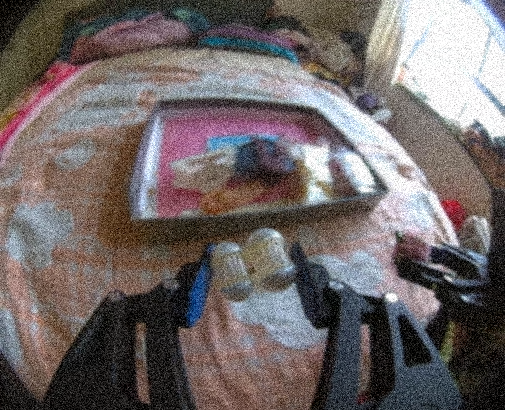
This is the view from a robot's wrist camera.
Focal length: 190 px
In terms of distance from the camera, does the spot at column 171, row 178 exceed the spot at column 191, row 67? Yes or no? no
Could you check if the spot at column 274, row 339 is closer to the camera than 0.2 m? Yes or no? yes
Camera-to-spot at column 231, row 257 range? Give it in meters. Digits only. 0.095
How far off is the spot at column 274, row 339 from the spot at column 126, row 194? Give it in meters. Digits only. 0.200
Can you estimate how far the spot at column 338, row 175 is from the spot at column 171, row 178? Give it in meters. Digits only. 0.198
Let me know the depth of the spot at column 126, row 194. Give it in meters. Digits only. 0.177
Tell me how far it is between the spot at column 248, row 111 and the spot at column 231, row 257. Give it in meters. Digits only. 0.286
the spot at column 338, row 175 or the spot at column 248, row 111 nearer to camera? spot at column 338, row 175
